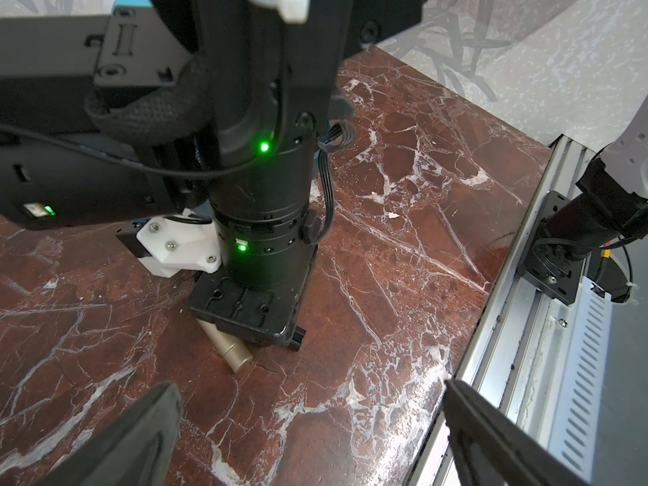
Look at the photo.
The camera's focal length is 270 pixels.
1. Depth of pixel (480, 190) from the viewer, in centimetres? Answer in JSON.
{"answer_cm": 45.4}
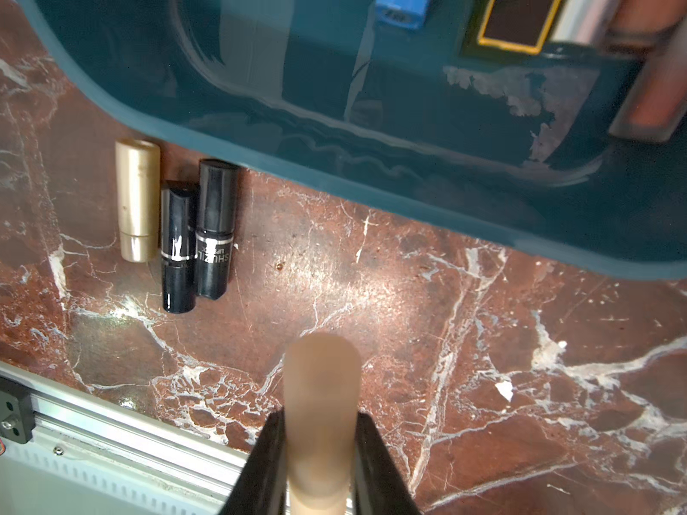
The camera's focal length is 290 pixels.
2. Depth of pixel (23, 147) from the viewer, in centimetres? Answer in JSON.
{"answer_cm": 16.0}
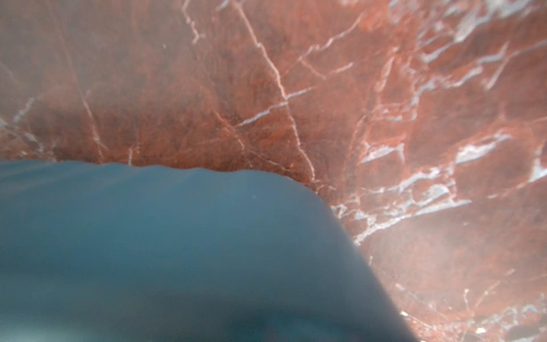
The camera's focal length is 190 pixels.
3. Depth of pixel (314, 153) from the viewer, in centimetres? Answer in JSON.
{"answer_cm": 7.6}
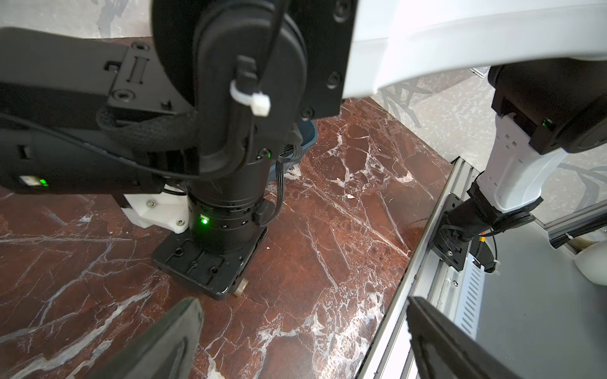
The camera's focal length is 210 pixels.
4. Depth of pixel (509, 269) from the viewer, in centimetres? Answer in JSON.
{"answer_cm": 45.3}
